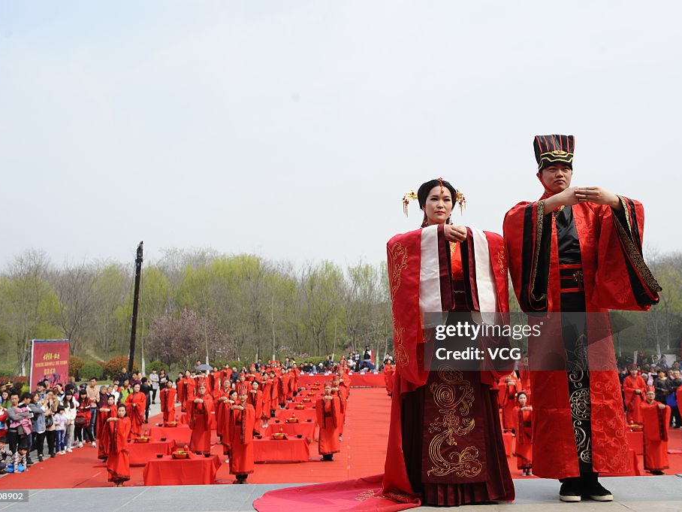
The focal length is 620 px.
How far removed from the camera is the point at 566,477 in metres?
3.65

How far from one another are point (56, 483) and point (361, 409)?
41.2 feet

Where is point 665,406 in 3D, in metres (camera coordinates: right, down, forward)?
(5.19, 2.40, 9.81)

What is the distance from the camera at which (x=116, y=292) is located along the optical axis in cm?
5053

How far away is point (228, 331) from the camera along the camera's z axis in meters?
45.5

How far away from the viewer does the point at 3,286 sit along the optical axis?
129ft

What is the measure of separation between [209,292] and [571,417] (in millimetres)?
44421

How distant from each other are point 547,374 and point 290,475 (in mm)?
7763

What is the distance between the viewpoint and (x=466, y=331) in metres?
3.67

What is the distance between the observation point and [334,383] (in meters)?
15.3

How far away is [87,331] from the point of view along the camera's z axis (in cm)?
4478

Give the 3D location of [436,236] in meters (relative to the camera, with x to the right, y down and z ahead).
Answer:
(0.57, -0.12, 3.68)

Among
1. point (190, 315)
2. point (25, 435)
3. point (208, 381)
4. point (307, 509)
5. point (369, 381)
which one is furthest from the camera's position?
point (190, 315)

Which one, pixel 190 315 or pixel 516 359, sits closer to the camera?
pixel 516 359

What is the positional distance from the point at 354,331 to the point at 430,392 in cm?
4485

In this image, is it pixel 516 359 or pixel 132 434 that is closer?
pixel 516 359

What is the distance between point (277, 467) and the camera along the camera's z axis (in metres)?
11.5

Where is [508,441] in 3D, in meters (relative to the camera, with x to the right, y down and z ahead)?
(3.16, 3.51, 11.66)

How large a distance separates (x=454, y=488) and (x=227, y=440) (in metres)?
8.03

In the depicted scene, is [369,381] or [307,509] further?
[369,381]

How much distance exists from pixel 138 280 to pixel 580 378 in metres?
23.2

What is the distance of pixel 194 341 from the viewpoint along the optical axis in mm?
42168

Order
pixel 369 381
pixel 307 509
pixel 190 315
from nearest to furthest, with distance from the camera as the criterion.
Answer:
pixel 307 509 → pixel 369 381 → pixel 190 315
